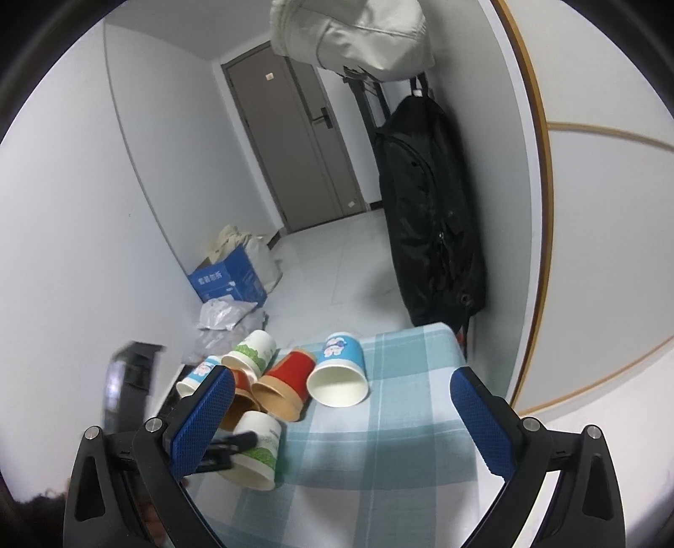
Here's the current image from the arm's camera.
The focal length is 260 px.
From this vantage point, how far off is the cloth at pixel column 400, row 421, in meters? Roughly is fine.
0.26 meters, roughly.
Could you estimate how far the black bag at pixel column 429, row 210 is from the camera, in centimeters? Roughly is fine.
Estimated at 35 centimeters.
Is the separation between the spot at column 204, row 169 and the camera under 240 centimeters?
Yes.
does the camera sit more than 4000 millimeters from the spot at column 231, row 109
No.
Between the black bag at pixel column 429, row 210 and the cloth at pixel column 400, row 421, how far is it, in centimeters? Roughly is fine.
It comes to 28 centimeters.
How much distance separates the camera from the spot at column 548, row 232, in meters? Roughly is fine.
0.21 meters.
